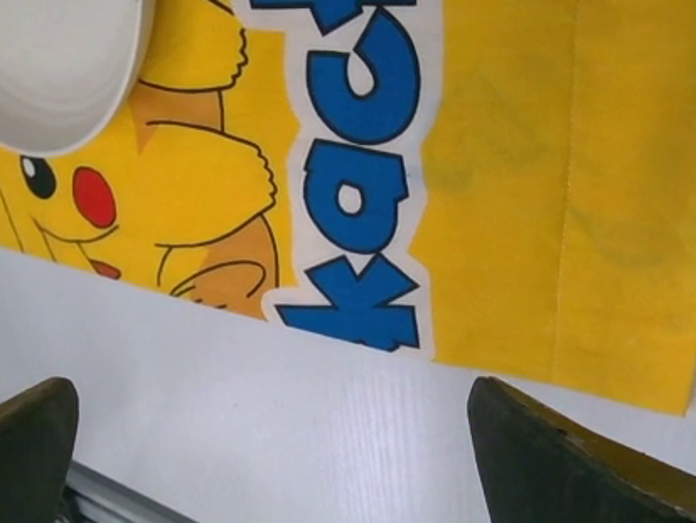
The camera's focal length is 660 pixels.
(1) Can you tell how far pixel column 68, row 73 is from the camera (mm)?
Solution: 303 mm
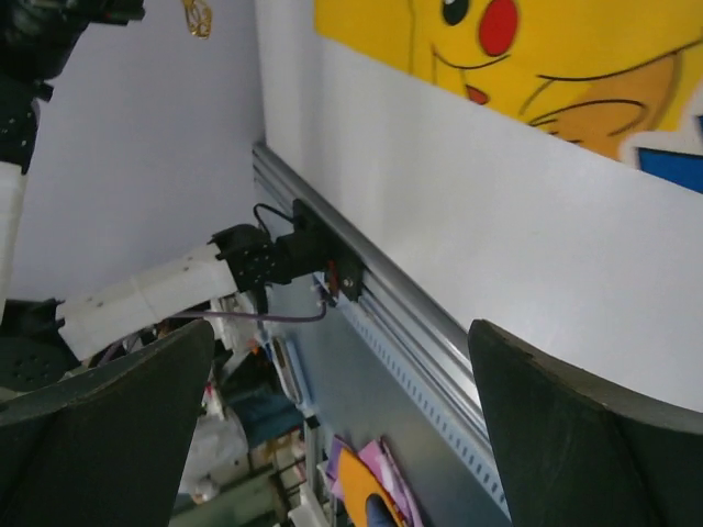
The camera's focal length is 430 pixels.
(2) Can you tell how far pixel column 187, row 169 is from the camera (mm)?
Solution: 774 mm
